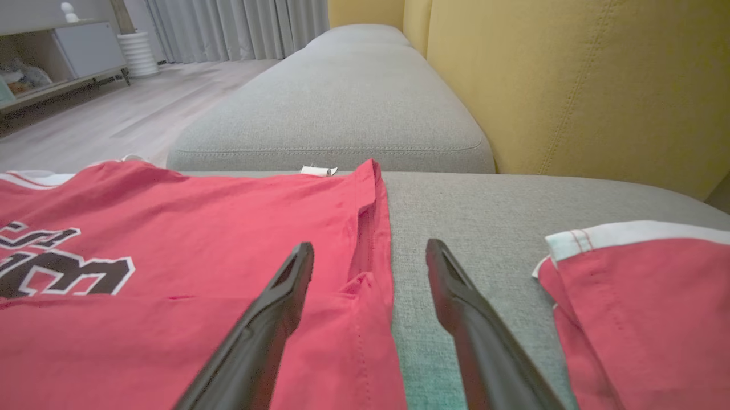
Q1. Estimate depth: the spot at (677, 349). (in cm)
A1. That's 9.6 centimetres.

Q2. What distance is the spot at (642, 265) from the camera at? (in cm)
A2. Roughly 11.8 centimetres from the viewpoint.

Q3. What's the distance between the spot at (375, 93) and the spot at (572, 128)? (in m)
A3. Around 0.343 metres.

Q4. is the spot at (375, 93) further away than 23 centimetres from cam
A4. yes

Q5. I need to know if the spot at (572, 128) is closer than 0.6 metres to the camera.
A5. yes

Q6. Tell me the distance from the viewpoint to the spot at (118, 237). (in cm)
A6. Roughly 18.4 centimetres from the viewpoint.

